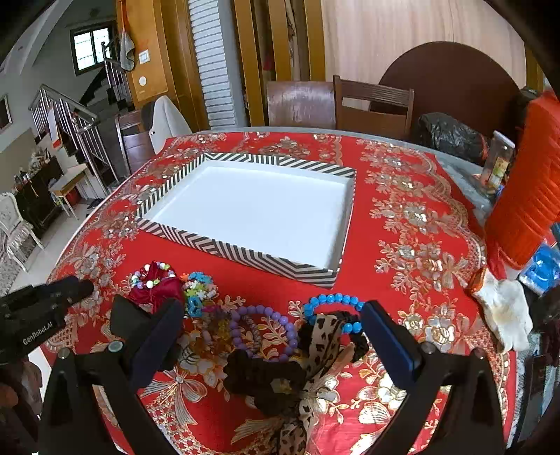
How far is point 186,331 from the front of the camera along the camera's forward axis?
21.1 centimetres

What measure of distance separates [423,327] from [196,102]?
1.402m

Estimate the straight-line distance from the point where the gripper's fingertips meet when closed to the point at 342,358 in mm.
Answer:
86

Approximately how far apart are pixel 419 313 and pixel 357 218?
17.1 centimetres

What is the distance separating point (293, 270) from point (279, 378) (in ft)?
0.378

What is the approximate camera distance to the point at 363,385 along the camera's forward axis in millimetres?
155

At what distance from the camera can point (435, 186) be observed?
363 mm

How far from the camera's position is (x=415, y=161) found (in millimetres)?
441

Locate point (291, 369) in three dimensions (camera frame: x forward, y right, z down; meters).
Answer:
(0.156, 0.018, 0.109)

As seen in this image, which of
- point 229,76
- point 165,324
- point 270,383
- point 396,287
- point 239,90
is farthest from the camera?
point 239,90

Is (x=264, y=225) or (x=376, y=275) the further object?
(x=264, y=225)

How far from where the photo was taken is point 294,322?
212 mm

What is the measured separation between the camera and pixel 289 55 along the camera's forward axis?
0.770 meters

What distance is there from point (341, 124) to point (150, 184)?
2.713 feet

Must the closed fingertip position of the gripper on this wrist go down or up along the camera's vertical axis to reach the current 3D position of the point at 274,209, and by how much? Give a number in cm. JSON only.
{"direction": "up", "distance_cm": 8.3}

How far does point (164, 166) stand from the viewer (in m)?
0.521

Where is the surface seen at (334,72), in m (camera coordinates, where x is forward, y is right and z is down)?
(0.853, 0.340, -0.892)

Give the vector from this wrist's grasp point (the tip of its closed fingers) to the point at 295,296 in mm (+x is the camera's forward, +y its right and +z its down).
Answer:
(104, 27, 28)

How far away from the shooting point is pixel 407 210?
1.041 ft

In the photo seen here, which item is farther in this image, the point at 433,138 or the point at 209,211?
the point at 433,138

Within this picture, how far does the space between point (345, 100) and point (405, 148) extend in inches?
19.14

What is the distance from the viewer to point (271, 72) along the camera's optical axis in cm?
93.6

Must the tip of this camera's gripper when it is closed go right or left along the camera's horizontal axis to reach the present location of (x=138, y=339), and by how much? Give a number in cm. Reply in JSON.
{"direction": "left", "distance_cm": 5.5}

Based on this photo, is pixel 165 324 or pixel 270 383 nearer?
pixel 165 324

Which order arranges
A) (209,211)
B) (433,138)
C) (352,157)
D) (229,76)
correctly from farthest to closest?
1. (229,76)
2. (433,138)
3. (352,157)
4. (209,211)

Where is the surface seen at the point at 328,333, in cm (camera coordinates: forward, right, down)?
(14.9, 4.5, 7.2)
